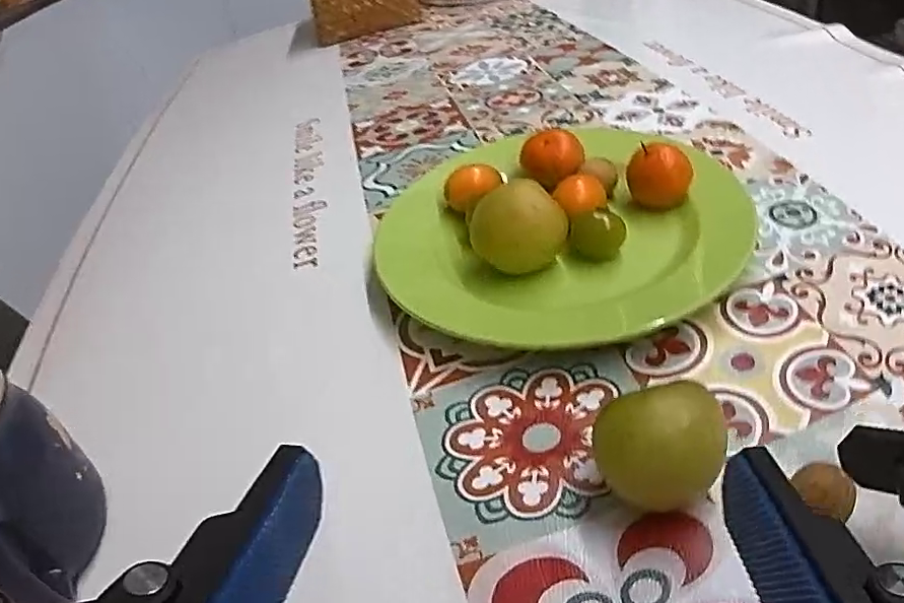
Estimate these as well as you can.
Suppose a detector swapped the horizontal pixel positions of the larger green apple at (517, 227) and the loose green apple at (662, 446), with x growing rightward. Would the x-value it gives the loose green apple at (662, 446) be too small or too large?
Options: too large | too small
Answer:
too small
Would the camera flash's light be weaker by the time it reached the loose green apple at (662, 446) than at the larger green apple at (517, 227)?
Options: no | yes
Answer:
no
If a line-scan sensor read this frame column by column starting from the right edge, which would it capture first, the larger green apple at (517, 227) or the dark blue mug?
Options: the dark blue mug | the larger green apple
Answer:
the larger green apple
From which side should air be blown at the small green fruit at (596, 232) to move it toward the photo's middle, left or right?
Options: right | left
Answer:
right
Which way do you tap the dark blue mug, left or right in this view, to close the gap between it and the loose green apple at (662, 446)?
Options: left | right
Answer:
right
If this photo were cropped to just its left half, would most of the green plate at (628, 302) survive the crop?
Options: yes | no
Answer:
no
